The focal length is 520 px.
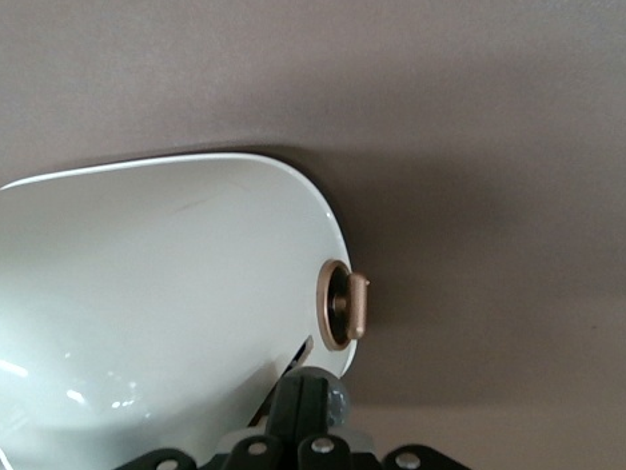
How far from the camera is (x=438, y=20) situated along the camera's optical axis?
0.209m

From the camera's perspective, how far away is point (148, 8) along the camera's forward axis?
25.0 centimetres

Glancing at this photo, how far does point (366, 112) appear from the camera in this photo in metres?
0.233

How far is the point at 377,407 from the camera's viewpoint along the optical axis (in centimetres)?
29.0

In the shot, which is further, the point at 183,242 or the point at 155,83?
the point at 155,83

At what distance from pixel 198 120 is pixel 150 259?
0.420 ft

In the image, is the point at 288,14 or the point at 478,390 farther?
the point at 478,390

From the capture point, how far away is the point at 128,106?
0.897 ft

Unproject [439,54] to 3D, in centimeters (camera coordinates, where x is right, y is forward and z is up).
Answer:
(5.4, 21.4, 7.7)

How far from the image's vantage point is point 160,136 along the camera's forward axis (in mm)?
274

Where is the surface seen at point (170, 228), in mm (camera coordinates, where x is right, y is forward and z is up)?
(-46, 170, 2)

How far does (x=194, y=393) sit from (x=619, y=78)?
0.193m

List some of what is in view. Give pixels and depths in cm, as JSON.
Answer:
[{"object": "tan round knob", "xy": [345, 303], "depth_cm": 22.2}, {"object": "small grey toaster button", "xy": [337, 401], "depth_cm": 14.2}]

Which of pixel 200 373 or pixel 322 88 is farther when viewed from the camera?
pixel 322 88

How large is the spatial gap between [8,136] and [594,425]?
359 millimetres

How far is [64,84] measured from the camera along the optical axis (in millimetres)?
282

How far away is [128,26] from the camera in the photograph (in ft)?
0.844

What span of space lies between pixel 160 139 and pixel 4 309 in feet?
0.528
